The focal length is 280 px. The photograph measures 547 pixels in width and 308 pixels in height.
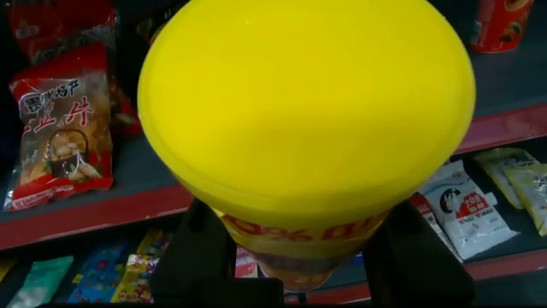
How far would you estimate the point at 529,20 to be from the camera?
1.572 ft

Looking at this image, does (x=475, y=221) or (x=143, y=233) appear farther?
(x=143, y=233)

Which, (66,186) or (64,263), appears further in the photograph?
(64,263)

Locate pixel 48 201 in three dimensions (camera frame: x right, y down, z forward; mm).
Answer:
(-331, 60, 403)

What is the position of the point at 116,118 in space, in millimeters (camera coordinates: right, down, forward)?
(-288, -76, 502)

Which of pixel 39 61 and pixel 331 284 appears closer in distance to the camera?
pixel 39 61

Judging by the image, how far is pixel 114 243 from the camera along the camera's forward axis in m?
0.817

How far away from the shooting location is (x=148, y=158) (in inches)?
16.89

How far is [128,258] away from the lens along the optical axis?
76.5 centimetres

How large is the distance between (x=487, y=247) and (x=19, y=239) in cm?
86.7

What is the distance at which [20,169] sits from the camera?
1.367ft

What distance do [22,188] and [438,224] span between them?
813 millimetres

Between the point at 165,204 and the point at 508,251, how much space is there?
708 millimetres

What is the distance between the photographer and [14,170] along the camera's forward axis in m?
0.424

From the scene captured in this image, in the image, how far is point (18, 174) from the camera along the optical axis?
0.418 m

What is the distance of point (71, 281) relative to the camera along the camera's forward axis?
0.776 meters

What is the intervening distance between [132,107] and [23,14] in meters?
0.236
